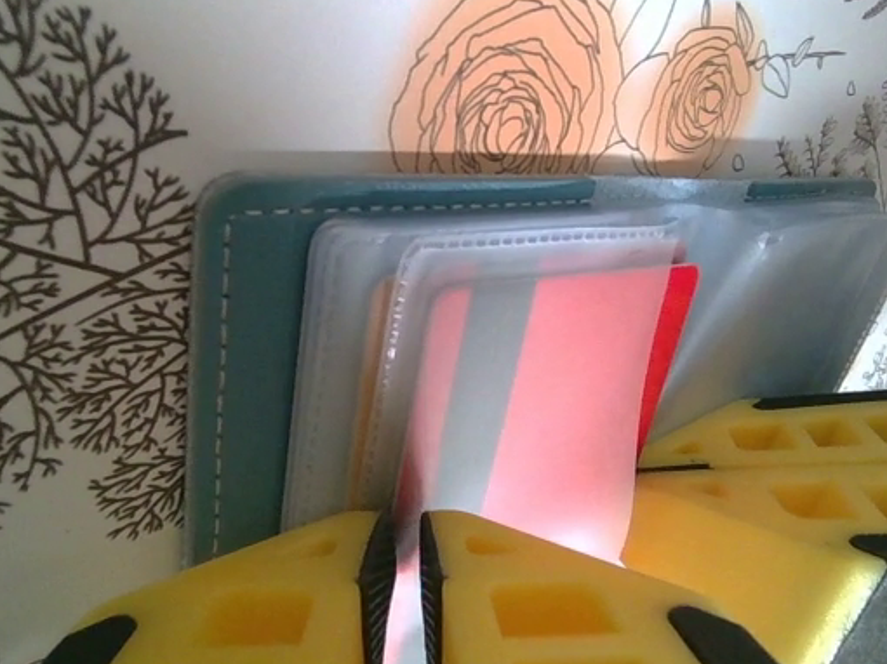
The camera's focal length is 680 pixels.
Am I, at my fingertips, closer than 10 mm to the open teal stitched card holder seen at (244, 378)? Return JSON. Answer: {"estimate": false}
